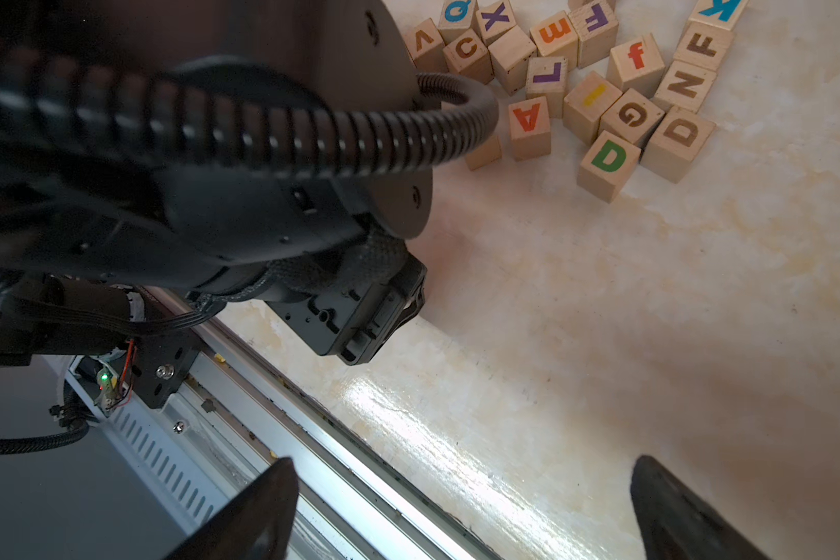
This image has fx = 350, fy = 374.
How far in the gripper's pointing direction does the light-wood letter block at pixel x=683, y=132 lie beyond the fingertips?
That'd be 0.185 m.

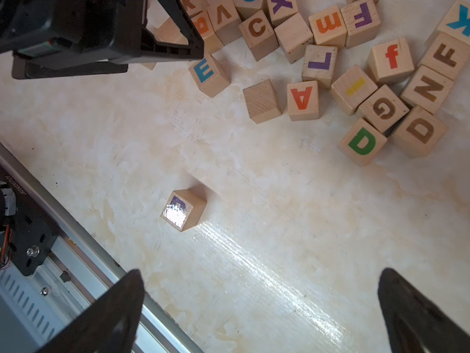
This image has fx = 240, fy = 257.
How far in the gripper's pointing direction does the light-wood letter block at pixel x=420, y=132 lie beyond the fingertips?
That'd be 0.126 m.

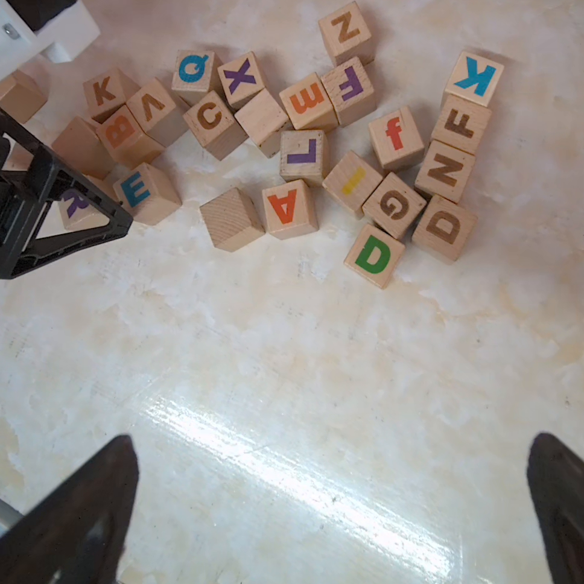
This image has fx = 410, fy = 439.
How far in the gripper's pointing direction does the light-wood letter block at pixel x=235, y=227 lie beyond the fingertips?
That'd be 0.182 m.

